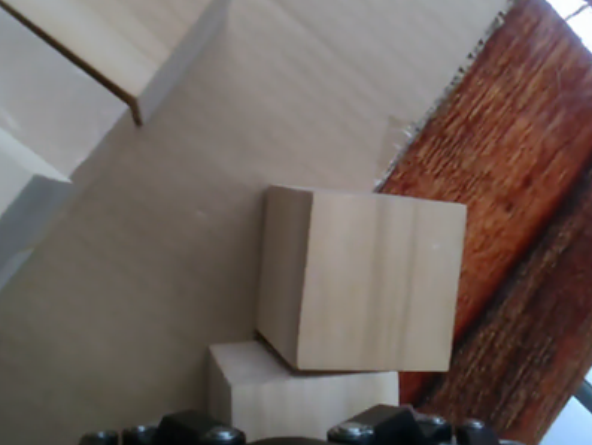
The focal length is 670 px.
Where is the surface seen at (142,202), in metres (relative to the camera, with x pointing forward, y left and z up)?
(0.270, 0.061, 0.008)

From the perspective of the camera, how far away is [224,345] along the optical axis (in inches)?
10.80

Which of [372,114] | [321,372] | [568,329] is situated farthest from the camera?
[568,329]

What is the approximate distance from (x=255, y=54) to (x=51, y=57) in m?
0.095

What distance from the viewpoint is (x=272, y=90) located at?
28.0 cm

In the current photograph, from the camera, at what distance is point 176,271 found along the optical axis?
27.3cm

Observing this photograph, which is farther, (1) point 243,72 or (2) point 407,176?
(2) point 407,176

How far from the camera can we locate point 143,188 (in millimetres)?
270

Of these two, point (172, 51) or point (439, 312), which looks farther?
point (439, 312)

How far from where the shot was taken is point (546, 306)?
310 millimetres

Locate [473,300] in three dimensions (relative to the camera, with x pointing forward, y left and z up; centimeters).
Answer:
(30.4, -8.0, -3.5)

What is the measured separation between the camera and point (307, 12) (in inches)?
11.11

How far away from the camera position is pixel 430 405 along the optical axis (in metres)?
0.300

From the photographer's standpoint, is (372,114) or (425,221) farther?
(372,114)

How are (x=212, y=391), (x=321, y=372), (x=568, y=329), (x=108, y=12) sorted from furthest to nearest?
(x=568, y=329) → (x=212, y=391) → (x=321, y=372) → (x=108, y=12)

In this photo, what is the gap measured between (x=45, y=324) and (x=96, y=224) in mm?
43

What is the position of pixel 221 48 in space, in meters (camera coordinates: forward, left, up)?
(0.275, 0.030, 0.071)

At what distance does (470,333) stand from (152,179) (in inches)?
6.12

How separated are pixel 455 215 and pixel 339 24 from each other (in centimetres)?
10.2

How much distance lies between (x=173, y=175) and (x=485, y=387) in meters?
0.168

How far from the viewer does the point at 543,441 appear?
1.021ft

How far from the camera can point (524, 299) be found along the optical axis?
308mm

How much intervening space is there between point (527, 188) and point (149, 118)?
0.558 feet
